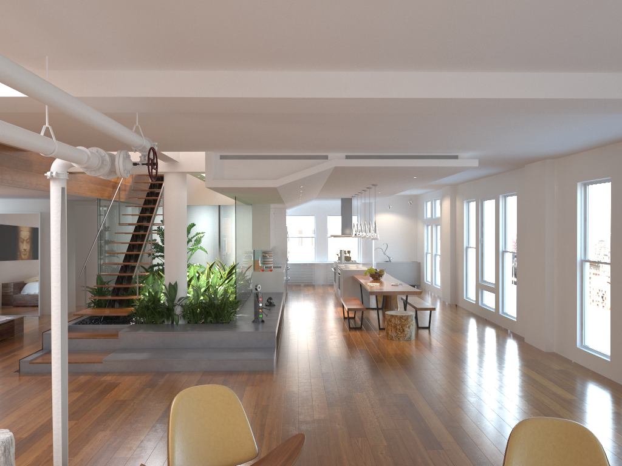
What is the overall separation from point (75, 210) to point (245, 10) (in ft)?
35.8

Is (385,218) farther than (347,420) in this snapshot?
Yes

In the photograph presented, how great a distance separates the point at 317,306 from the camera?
12052 millimetres

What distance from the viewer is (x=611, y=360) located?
618cm

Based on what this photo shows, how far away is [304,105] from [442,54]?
1.02 meters

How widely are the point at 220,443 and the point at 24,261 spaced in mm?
9125

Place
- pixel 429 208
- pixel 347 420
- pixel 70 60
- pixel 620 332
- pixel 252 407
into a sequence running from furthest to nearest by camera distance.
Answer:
pixel 429 208 > pixel 620 332 > pixel 252 407 > pixel 347 420 > pixel 70 60

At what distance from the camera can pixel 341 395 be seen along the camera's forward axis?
18.5 feet

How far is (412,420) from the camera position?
4.90m

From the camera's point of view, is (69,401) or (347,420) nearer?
(347,420)

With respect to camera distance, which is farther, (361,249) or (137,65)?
(361,249)

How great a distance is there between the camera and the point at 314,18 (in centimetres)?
266

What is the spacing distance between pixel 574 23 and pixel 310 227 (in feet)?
46.4

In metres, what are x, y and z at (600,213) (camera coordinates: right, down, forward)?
(3.56, -0.24, 6.62)

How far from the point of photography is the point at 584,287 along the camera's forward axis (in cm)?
691

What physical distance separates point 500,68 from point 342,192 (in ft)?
26.7

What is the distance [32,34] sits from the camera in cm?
287

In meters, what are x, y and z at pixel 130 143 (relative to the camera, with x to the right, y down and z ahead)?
(-1.31, -0.65, 3.90)

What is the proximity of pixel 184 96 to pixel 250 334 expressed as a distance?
14.2 ft

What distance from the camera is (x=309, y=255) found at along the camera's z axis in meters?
16.8

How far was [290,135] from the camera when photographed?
5.52 m

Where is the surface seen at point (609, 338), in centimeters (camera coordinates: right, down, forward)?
(353, 125, 636)

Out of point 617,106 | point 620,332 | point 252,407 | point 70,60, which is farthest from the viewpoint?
point 620,332
